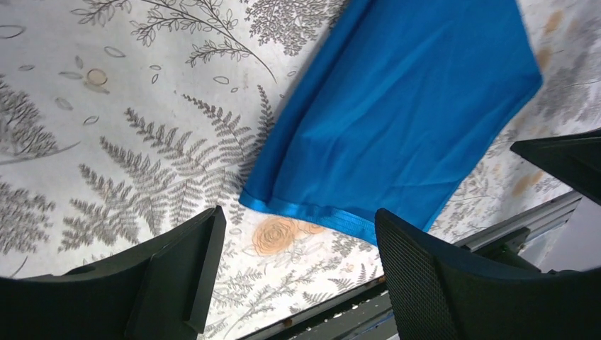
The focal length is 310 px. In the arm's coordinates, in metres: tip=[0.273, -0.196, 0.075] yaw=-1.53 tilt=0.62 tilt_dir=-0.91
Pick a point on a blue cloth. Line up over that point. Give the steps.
Blue cloth: pixel (422, 77)
Where the gripper would land: (247, 157)
Gap right in the image ≈ 0.149 m
Gap up in the image ≈ 0.037 m
Image right, in the arm's axes = (cos(yaw), sin(yaw)) = (cos(-1.53), sin(-1.53)) = (0.041, -0.999)
Image up, in the arm's axes = (-sin(yaw), cos(yaw)) = (0.999, 0.041)
Move = gap right · image right + gap up · image up = 0.149 · (0.041, -0.999) + 0.037 · (0.999, 0.041) = (0.043, -0.147) m
Goal = tip + move = (0.273, -0.196) + (0.043, -0.147) = (0.316, -0.343) m
Length of the move = √(0.043² + (-0.147)²) = 0.153 m
Lined up already (within 0.02 m)? 0.153 ≥ 0.02, so no
